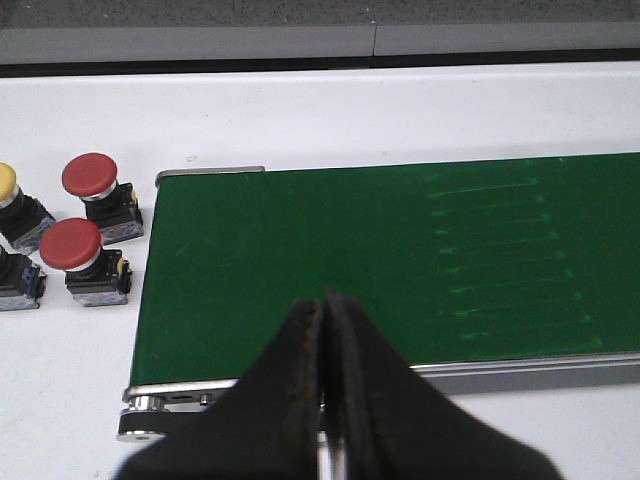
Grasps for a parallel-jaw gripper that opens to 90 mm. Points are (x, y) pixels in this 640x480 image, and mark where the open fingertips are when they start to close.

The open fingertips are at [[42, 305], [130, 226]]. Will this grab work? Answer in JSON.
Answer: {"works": true}

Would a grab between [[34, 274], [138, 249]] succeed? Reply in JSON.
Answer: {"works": true}

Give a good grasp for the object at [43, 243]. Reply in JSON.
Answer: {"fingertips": [[48, 291], [125, 237]]}

